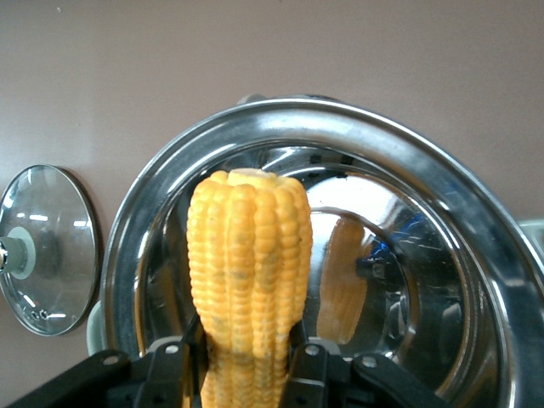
the corn observed depth: 4.5 inches.
nearer to lens (point column 404, row 263 / point column 285, row 274): Point column 285, row 274.
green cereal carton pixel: Not in view.
